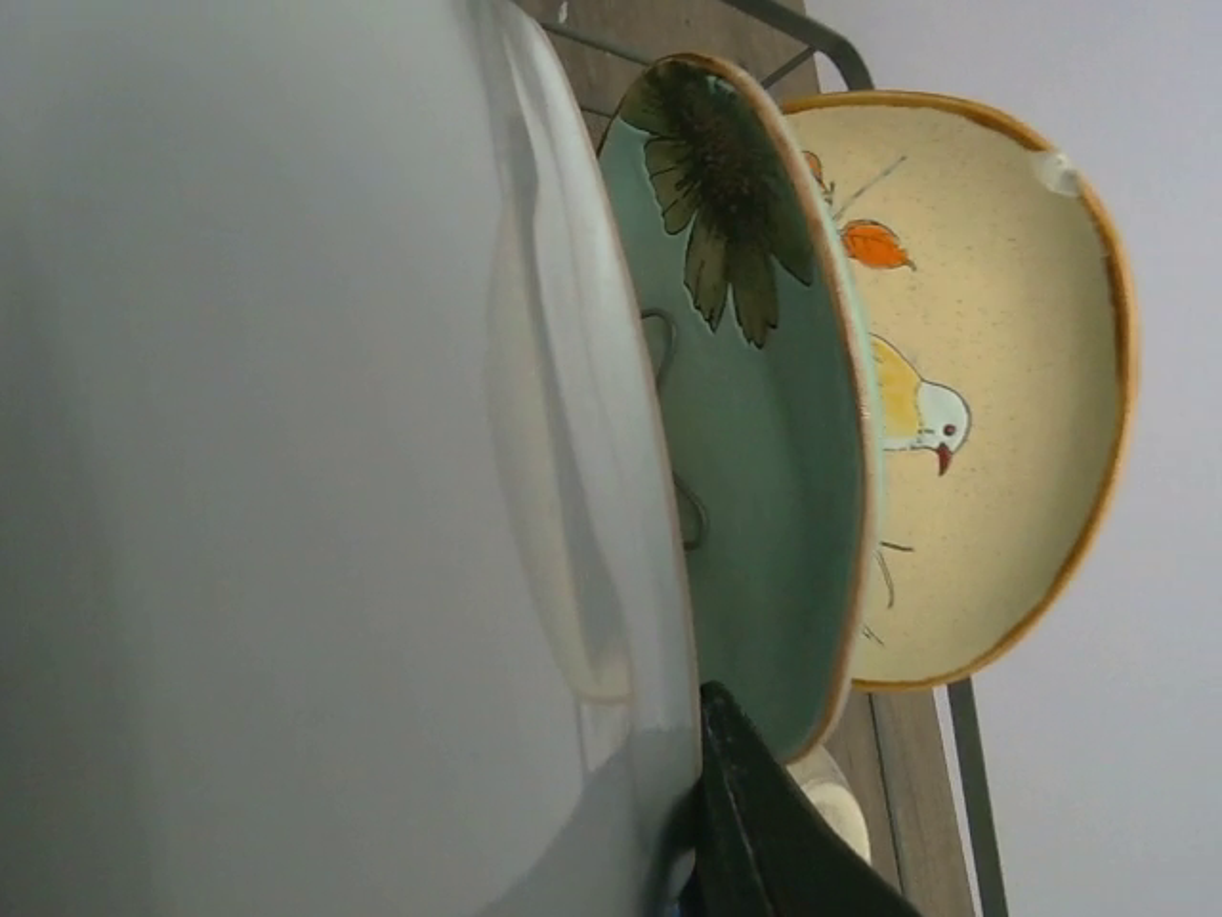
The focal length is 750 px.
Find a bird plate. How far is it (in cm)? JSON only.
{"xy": [982, 247], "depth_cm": 21.8}
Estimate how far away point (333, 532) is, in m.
0.07
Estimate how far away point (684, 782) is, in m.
0.07
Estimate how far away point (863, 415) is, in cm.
13.3
